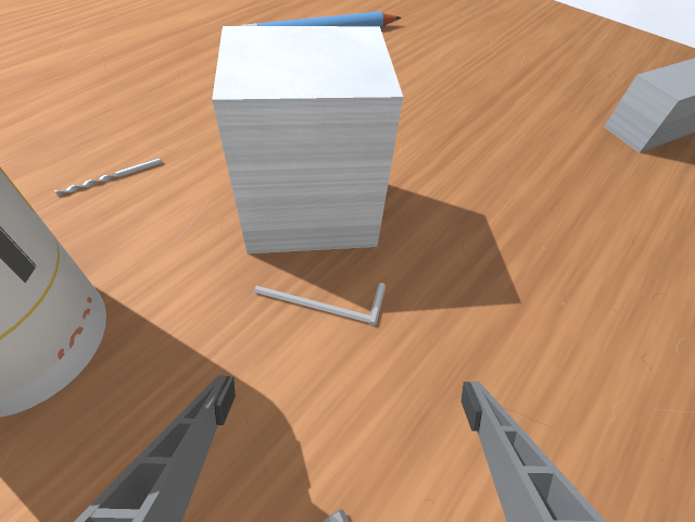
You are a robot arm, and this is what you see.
Question: What is the distance between the camera and the marker seen at [338, 21] (centimeters)?
Answer: 34.7

Question: which of the block seen at [307, 133] and the hex key seen at [330, 308] does the camera see from farther away
Answer: hex key

Question: Estimate the camera's range to pixel [391, 193]. Answer in centimeters.
Answer: 24.3

